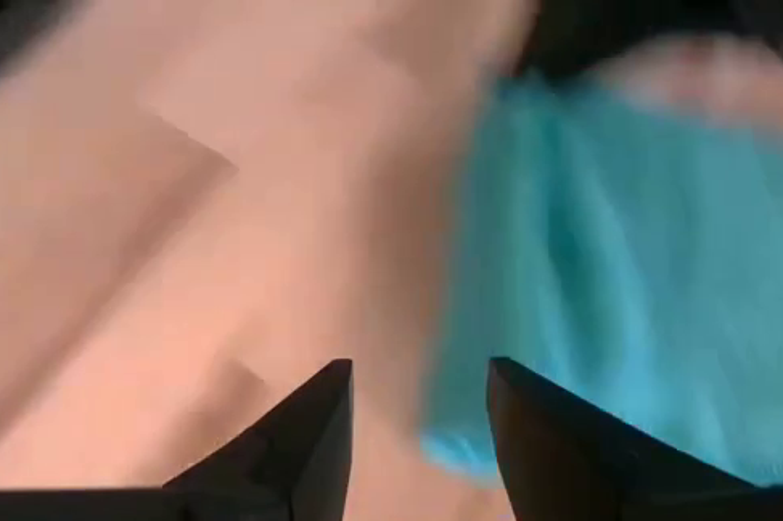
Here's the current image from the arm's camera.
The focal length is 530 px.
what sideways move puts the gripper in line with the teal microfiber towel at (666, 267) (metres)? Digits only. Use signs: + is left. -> -0.091
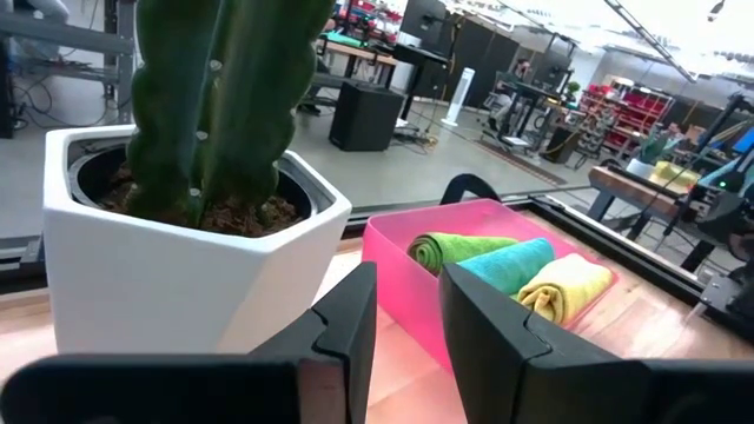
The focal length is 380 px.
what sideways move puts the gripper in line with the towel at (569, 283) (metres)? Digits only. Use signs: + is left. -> -0.151
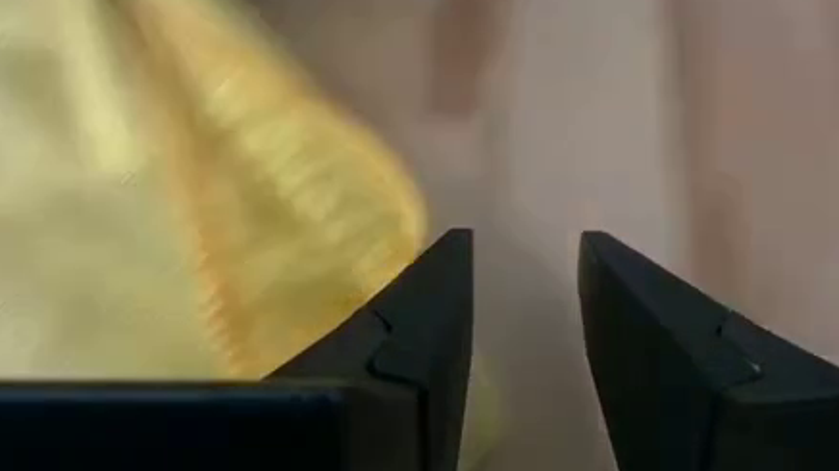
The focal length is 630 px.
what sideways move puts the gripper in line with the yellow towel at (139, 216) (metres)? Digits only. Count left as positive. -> 0.079
